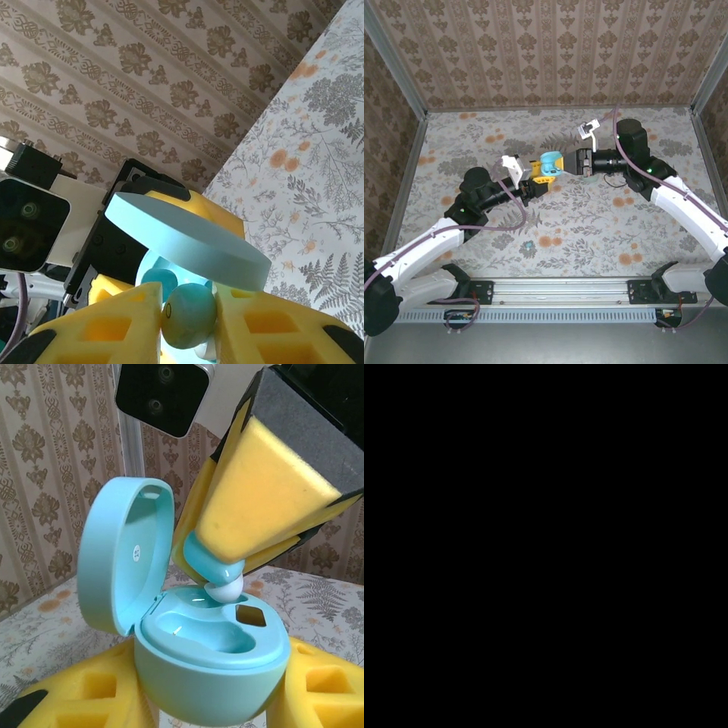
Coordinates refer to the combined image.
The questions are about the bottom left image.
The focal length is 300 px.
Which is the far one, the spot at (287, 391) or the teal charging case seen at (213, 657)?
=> the spot at (287, 391)
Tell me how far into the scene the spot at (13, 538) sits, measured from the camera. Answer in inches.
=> 24.1 in
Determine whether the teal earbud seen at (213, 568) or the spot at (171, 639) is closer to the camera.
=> the spot at (171, 639)
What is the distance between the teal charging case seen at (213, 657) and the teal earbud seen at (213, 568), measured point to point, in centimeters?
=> 3.5 cm
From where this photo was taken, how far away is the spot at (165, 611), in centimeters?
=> 8.0 cm
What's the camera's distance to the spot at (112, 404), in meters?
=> 0.767 m
